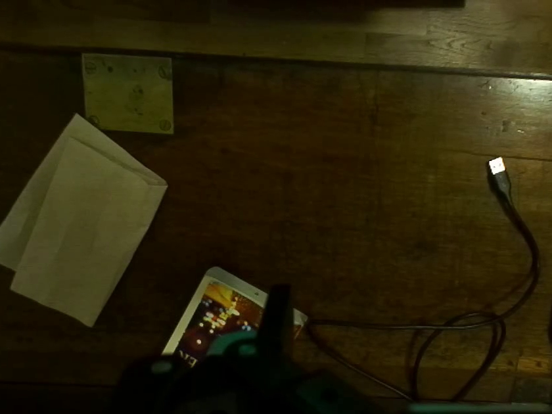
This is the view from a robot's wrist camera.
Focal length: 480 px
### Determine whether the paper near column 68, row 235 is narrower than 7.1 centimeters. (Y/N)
N

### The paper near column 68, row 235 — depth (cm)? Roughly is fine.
46 centimeters

